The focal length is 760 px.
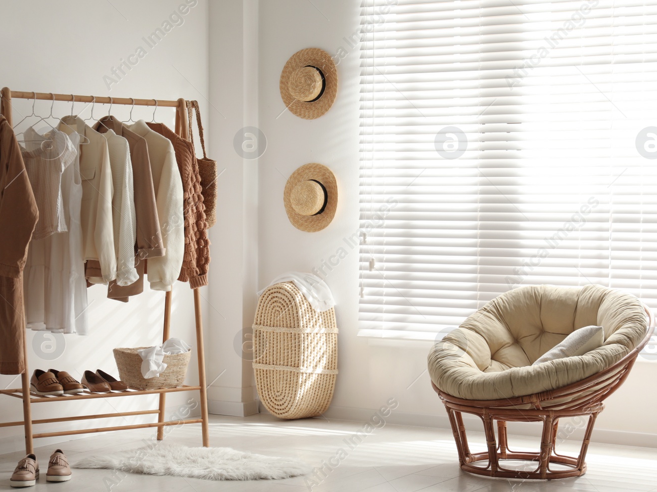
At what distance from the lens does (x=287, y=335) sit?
4.22 m

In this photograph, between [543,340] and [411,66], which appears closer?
[543,340]

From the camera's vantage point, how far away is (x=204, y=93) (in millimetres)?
4635

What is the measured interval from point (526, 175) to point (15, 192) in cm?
244

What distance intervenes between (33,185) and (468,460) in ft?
6.99

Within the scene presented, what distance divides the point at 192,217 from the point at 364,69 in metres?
1.47

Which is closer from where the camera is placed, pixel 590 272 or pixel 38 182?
pixel 38 182

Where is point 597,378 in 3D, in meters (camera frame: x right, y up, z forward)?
(1.02, -0.50, 2.85)

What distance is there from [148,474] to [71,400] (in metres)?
0.88

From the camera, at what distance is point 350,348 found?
438 centimetres

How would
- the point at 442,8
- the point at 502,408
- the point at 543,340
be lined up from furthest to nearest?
1. the point at 442,8
2. the point at 543,340
3. the point at 502,408

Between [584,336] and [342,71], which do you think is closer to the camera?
[584,336]

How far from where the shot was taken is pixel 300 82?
434 cm

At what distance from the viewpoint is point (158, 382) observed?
135 inches

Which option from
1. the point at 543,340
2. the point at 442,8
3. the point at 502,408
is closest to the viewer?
the point at 502,408

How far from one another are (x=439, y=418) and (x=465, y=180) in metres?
1.30

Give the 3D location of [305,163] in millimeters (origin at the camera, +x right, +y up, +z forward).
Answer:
(-133, 486, 4497)

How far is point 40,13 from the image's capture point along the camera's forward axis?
3.58 metres

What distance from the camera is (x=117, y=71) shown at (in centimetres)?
400

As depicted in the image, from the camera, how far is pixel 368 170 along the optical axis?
433 centimetres

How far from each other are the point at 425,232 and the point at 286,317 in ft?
2.95

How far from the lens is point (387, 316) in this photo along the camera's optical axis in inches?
168

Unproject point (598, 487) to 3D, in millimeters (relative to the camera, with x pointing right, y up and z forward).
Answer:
(1047, -939, 2918)
